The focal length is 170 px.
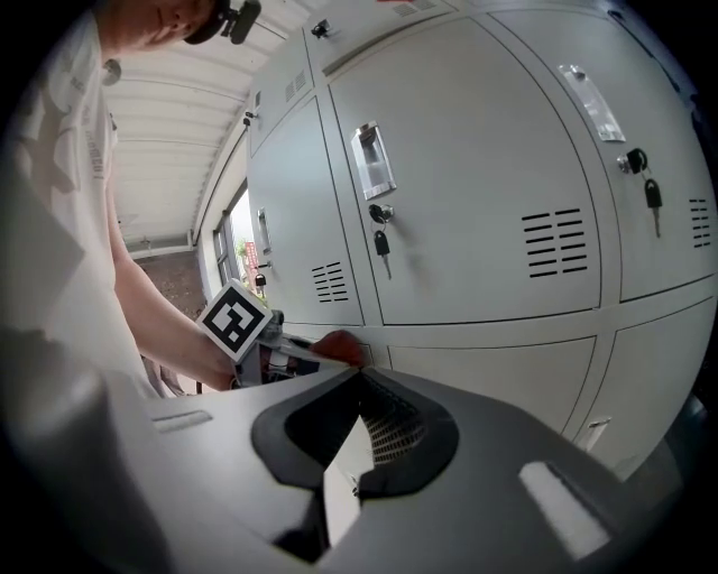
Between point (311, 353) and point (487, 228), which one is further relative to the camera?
point (311, 353)

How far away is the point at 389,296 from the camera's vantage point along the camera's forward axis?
21.1 centimetres

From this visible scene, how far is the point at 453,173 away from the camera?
0.464 ft

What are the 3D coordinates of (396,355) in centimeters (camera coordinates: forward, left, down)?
(22.2, -4.8, 9.8)

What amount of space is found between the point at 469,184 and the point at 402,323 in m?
0.173

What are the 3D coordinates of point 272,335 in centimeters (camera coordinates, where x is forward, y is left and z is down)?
(17.9, 10.5, 5.9)

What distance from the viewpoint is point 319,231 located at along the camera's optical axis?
0.837 ft

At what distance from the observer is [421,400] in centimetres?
6.6

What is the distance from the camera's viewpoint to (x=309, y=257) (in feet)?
0.916

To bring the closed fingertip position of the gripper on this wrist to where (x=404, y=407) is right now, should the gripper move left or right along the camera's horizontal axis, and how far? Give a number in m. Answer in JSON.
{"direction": "right", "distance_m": 0.026}

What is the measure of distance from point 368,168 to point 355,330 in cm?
22.7

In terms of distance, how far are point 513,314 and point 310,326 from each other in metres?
0.313

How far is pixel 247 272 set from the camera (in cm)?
240.3

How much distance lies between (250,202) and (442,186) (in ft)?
1.468

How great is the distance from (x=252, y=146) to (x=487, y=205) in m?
0.552

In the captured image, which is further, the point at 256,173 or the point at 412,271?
the point at 256,173

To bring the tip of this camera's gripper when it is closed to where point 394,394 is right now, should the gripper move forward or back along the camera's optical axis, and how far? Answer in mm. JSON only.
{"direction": "back", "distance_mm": 32}

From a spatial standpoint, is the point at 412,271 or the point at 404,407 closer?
the point at 404,407

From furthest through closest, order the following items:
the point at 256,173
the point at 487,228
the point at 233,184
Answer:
the point at 233,184, the point at 256,173, the point at 487,228

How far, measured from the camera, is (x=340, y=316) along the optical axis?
265 mm

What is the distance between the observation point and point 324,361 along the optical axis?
19.9 cm

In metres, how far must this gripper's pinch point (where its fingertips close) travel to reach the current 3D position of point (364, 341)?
0.146

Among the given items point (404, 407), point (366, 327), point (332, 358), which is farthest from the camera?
point (366, 327)

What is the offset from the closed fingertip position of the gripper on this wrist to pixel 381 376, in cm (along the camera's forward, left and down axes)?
(-1.4, -1.9, 0.1)

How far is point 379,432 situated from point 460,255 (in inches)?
6.52

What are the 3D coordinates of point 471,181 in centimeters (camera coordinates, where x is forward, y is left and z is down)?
(13.4, -10.8, -10.2)

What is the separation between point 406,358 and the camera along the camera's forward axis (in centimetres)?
21.4
